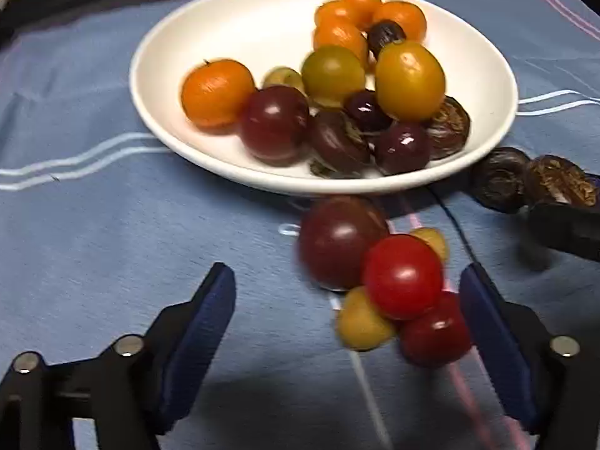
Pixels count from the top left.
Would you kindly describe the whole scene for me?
A white bowl holding small orange, yellowish, dark red and brown round items sits on a blue cloth with white and pink lines. In front of it, a few red, dark red and tan round items are grouped on the cloth, with two dark, wrinkled items off to the right. Two dark gripper fingers with blue pads come in from the bottom of the view.
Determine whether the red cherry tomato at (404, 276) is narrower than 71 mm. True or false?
true
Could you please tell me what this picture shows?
It shows a robot gripper reaching towards a small cluster of round, fruit-like items on a blue cloth, with a white bowl of similar items behind them.
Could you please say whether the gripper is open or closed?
The gripper is open.
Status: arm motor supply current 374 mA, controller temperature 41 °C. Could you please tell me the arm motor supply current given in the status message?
The arm motor supply current is 374 mA.
